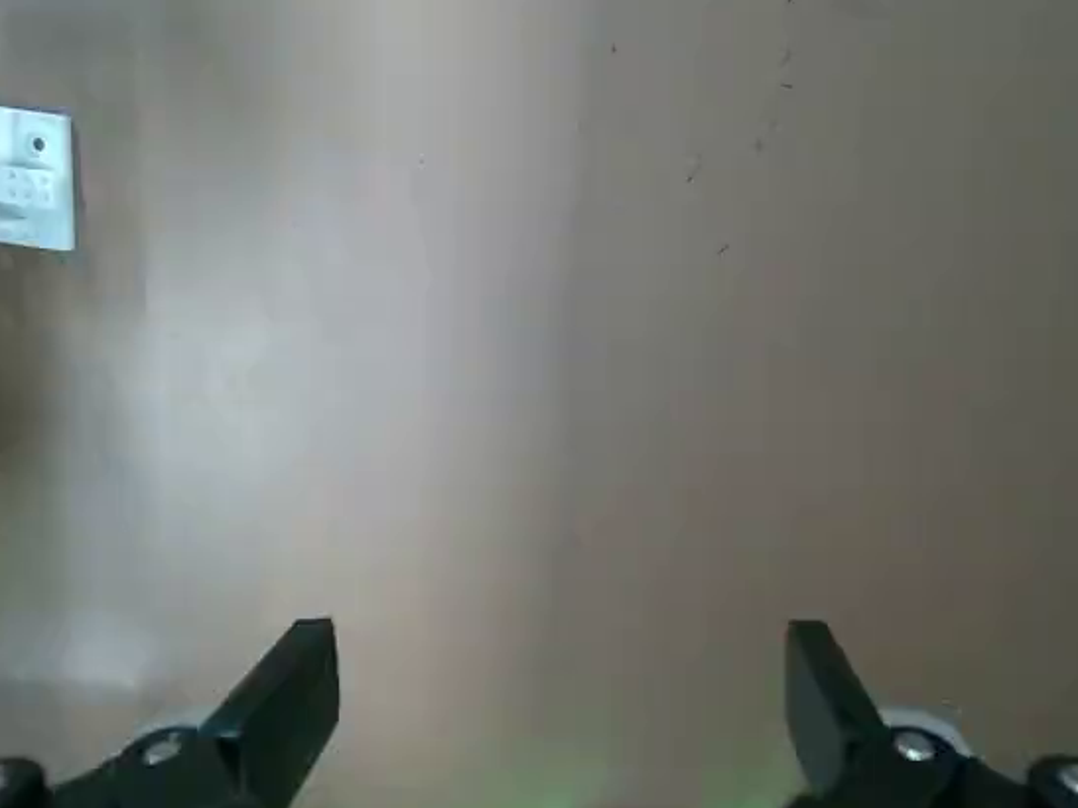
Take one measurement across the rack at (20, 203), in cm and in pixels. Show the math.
True span ≈ 9.6 cm
Edge pixels: (26, 109), (26, 247)
Span in the image = 247 - 109 = 138 px
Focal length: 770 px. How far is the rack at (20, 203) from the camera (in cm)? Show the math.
Distance = focal length · true span / span in the image = 770 · 9.6 / 138 = 53.6 cm
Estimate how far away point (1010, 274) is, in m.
0.540
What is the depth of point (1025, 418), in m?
0.561
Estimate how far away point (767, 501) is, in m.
0.586
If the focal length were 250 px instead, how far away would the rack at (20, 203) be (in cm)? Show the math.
Distance = focal length · true span / span in the image = 250 · 9.6 / 138 = 17.4 cm
